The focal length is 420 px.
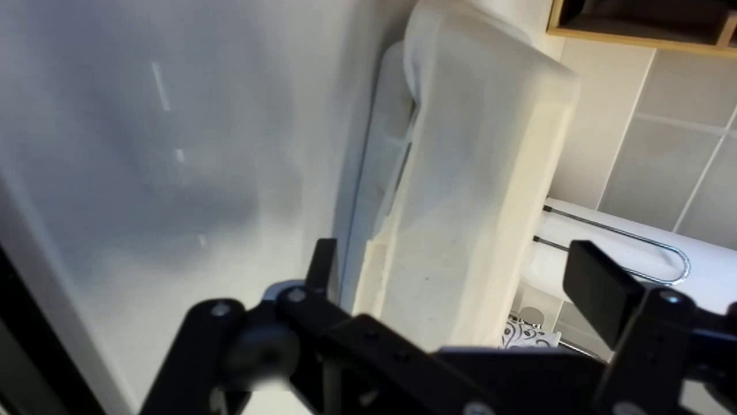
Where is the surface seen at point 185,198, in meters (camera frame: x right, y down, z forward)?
(-0.058, -0.003, 0.132)

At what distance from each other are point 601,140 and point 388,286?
0.51 meters

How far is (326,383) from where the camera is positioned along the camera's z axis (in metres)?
0.10

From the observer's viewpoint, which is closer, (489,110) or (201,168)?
(201,168)

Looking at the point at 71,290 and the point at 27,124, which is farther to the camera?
the point at 71,290

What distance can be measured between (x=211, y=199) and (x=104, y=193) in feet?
0.11

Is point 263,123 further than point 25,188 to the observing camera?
Yes

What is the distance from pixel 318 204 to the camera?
19.5 cm

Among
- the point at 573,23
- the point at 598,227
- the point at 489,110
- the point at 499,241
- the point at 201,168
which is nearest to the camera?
the point at 201,168

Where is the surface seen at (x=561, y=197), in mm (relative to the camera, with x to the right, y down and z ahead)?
(287, -17, 639)

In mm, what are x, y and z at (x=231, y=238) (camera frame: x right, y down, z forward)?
(-51, 11, 154)

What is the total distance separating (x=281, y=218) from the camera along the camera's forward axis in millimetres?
176

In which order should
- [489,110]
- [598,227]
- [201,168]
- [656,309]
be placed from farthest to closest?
[598,227] → [489,110] → [201,168] → [656,309]

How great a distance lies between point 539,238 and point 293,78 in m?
0.45

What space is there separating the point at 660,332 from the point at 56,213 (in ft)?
0.47

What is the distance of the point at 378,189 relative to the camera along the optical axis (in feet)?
0.69

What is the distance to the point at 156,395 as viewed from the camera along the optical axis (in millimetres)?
80

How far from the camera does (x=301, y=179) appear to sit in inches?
7.00

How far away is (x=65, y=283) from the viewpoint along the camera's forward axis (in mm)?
110

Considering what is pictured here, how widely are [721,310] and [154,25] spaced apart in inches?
21.90

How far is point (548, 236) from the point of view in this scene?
52.3 centimetres

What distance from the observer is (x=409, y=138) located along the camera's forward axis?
17.0cm
